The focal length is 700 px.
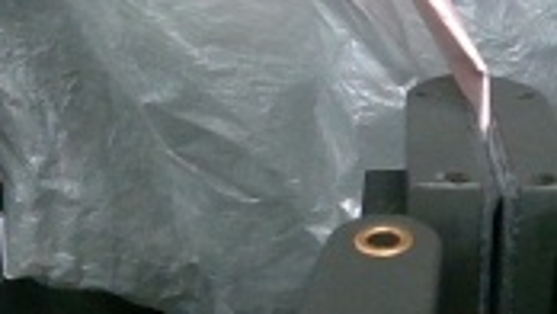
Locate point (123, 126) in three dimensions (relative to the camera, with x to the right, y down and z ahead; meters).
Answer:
(-0.030, -0.006, 0.150)

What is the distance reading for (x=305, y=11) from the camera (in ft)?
0.47

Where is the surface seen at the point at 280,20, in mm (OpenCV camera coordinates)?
(1, -27, 143)

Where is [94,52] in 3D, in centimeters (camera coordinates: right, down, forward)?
(-3.5, -2.1, 14.9)

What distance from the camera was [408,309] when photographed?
0.06 m

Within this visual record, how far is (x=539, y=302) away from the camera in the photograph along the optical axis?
0.08 meters

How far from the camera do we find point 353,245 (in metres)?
0.07

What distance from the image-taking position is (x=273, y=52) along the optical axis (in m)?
0.14

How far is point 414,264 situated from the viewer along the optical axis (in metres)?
0.07

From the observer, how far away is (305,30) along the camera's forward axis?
0.14 meters

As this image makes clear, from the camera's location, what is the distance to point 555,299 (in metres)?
0.08

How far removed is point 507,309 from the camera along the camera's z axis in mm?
81
